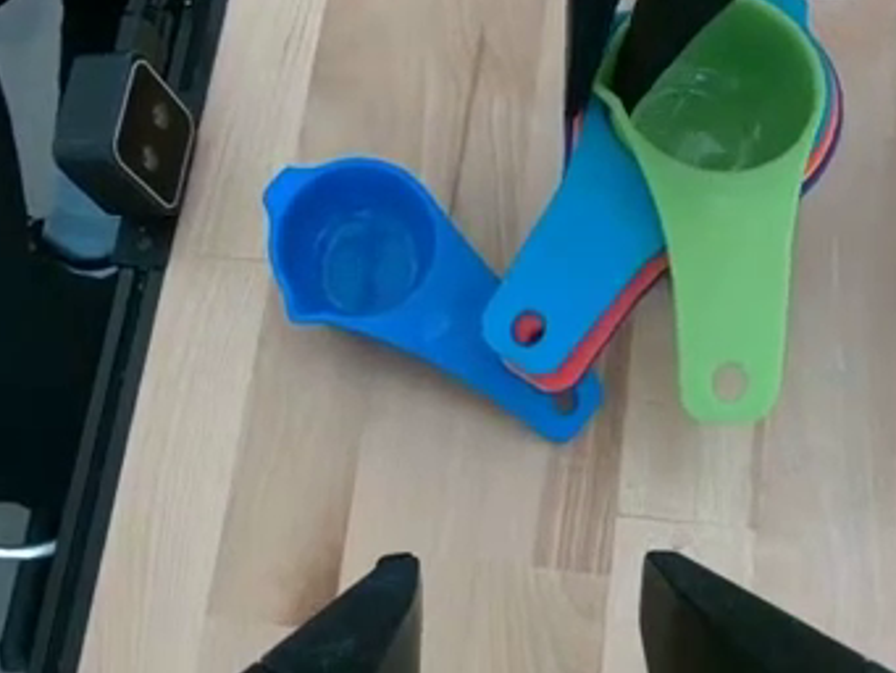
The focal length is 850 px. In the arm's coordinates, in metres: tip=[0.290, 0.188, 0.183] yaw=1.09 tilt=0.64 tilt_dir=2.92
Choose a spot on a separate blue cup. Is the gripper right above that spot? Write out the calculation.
Separate blue cup: at (379, 274)
Going straight down, the gripper lands at: (584, 635)
Offset right in the image ≈ -0.070 m
Offset up in the image ≈ 0.133 m
Image right, in the arm's axes = (cos(yaw), sin(yaw)) = (cos(1.09), sin(1.09)) = (0.462, 0.887)
Image up, in the arm's axes = (-sin(yaw), cos(yaw)) = (-0.887, 0.462)
Move = offset right × image right + offset up × image up = -0.070 × (0.462, 0.887) + 0.133 × (-0.887, 0.462) = (-0.150, -0.001) m
Target = tip + move = (0.290, 0.188) + (-0.150, -0.001) = (0.140, 0.187) m
Distance to move = √((-0.150)² + (-0.001)²) = 0.150 m
Lined up (within 0.02 m)? 0.150 ≥ 0.02, so no
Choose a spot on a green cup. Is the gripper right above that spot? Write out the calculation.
Green cup: at (718, 132)
Going straight down, the gripper lands at: (584, 635)
Offset right in the image ≈ 0.051 m
Offset up in the image ≈ 0.154 m
Image right, in the arm's axes = (cos(yaw), sin(yaw)) = (cos(1.09), sin(1.09)) = (0.462, 0.887)
Image up, in the arm's axes = (-sin(yaw), cos(yaw)) = (-0.887, 0.462)
Move = offset right × image right + offset up × image up = 0.051 × (0.462, 0.887) + 0.154 × (-0.887, 0.462) = (-0.113, 0.116) m
Target = tip + move = (0.290, 0.188) + (-0.113, 0.116) = (0.177, 0.304) m
Distance to move = √((-0.113)² + 0.116²) = 0.162 m
Lined up (within 0.02 m)? 0.162 ≥ 0.02, so no
